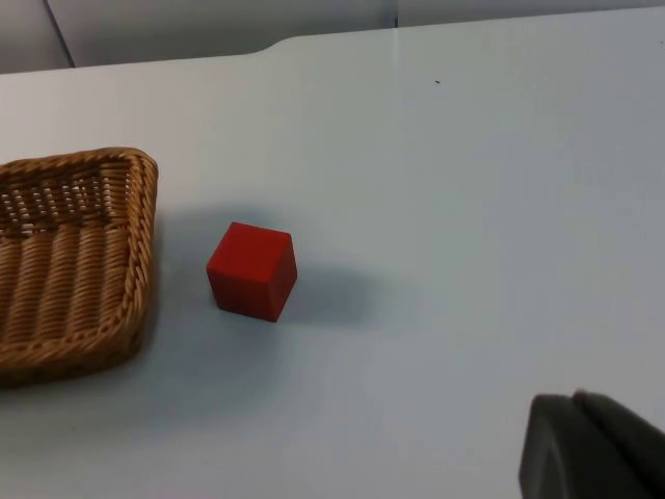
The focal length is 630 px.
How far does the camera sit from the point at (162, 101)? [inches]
It's about 27.3 in away.
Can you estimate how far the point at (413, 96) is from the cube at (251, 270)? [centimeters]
That's roughly 31.3 cm.
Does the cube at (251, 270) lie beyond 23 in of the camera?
no
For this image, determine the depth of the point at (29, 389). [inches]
Somewhere near 18.3 in.
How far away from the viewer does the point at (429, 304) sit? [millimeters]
It's about 487 mm away.
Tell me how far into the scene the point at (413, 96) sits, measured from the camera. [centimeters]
That's 66.7 cm.
